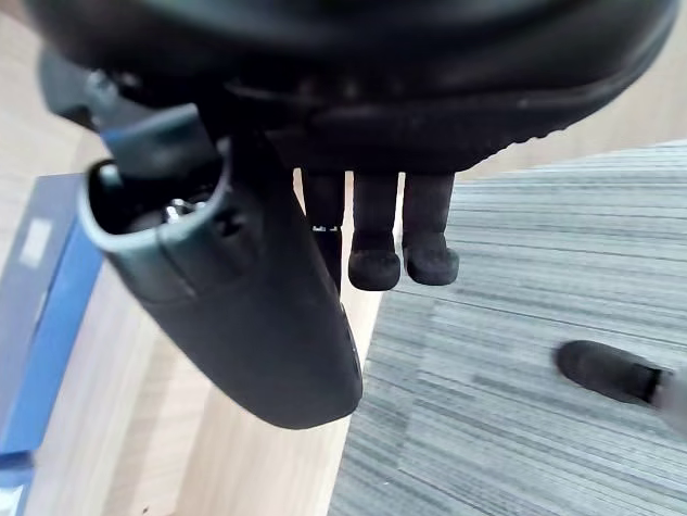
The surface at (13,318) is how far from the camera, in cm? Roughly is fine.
Around 37cm.
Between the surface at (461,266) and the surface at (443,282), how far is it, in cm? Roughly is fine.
Around 56cm, point to point.
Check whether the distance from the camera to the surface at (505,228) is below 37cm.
no
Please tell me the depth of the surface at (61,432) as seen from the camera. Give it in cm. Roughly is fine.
Somewhere near 36cm.
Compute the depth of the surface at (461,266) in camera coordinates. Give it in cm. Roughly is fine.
Somewhere near 65cm.
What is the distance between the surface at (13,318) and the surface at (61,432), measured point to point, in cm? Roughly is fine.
Approximately 14cm.
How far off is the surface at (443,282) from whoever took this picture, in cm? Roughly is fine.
It's 12cm away.
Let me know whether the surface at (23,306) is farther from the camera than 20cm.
yes
